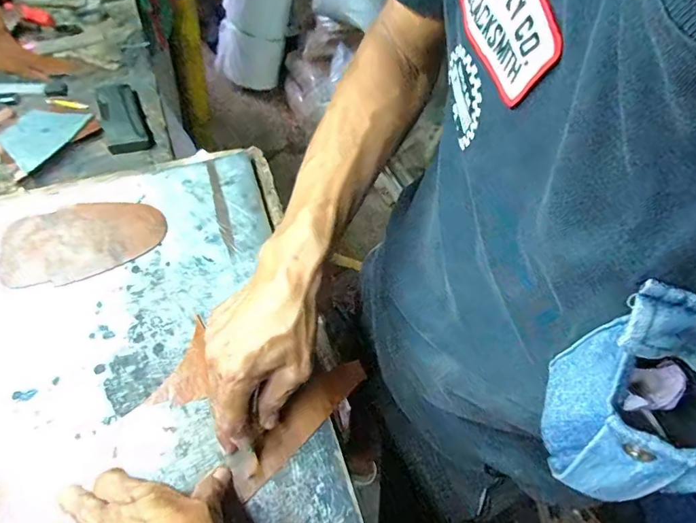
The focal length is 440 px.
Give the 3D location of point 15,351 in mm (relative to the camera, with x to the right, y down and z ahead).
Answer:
(-304, 82, 394)

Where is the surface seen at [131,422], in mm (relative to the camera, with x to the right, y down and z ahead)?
(-183, 136, 366)

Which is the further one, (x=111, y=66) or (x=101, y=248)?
(x=111, y=66)

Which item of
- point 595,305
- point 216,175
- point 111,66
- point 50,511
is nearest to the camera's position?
point 595,305

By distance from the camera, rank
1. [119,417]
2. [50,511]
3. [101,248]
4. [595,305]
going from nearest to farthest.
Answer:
[595,305]
[50,511]
[119,417]
[101,248]

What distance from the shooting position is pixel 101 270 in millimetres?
449

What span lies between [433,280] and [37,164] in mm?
515

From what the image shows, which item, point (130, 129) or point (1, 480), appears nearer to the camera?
point (1, 480)

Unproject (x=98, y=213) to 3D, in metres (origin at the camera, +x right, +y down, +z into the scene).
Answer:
(-0.279, -0.054, 0.485)

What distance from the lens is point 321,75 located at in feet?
5.934

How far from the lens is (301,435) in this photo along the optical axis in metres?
0.366

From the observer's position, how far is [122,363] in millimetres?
396

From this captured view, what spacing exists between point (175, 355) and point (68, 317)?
0.113 metres

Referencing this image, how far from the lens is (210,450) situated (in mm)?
359

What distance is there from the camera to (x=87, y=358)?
39.6 centimetres

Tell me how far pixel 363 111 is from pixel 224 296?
0.741 ft

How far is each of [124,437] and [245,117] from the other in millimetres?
2103

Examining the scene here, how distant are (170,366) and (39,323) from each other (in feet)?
0.448

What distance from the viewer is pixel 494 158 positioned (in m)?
0.233

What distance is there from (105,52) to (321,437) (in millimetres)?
756

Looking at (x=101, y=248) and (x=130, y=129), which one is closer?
(x=101, y=248)

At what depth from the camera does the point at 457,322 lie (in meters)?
0.319

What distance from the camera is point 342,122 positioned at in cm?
35.7
